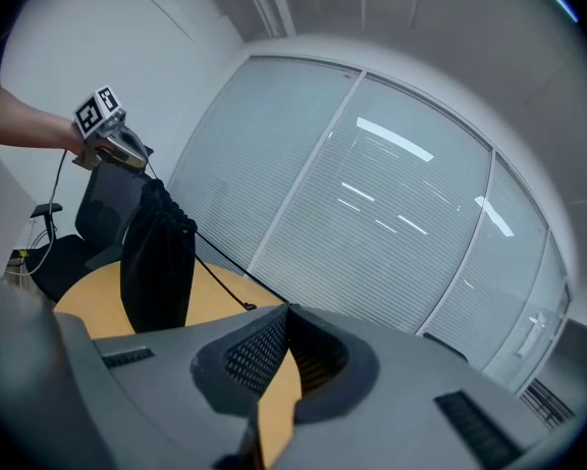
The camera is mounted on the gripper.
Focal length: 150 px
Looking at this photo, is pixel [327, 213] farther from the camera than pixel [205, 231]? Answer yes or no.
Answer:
no
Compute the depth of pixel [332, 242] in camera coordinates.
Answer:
Roughly 0.80 m.
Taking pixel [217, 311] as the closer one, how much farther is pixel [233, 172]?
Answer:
Estimated 0.40 m.
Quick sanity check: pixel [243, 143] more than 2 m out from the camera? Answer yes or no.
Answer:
no
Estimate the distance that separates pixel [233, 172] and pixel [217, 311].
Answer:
Close to 0.82 m.
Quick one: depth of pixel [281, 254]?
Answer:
I'd say 0.87 m.
